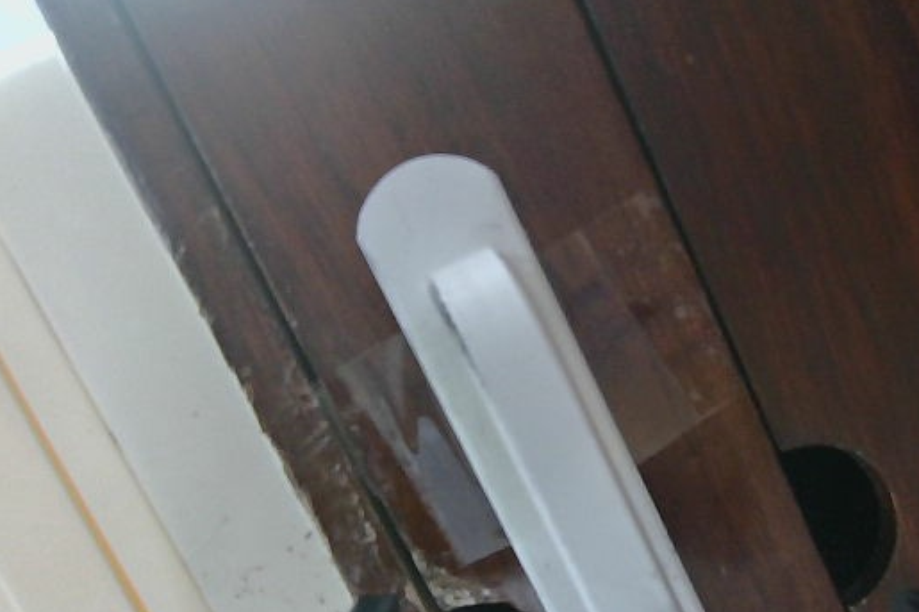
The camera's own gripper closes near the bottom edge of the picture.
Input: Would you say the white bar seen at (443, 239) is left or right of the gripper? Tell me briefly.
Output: The white bar seen at (443, 239)? left.
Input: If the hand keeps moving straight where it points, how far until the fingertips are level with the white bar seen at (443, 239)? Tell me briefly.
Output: Around 1.4 centimeters to go.
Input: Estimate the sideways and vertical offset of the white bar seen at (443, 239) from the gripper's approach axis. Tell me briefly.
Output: Move the gripper 3.8 centimeters left and 6.6 centimeters up.
